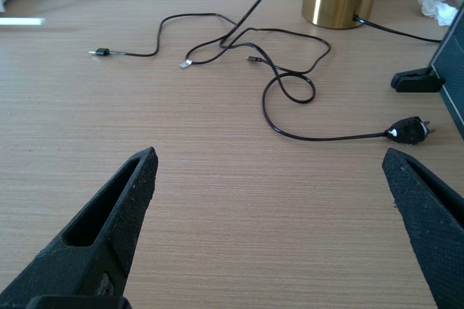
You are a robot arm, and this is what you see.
Prompt: What is the length of the plug located at 408,132 at its widest or tallest, whichever is longer? Reply in plain English.
Response: I make the plug located at 408,132 about 4.7 centimeters.

Prompt: Check whether the plug located at 408,132 measures more than 2 centimeters from side to side.
Response: yes

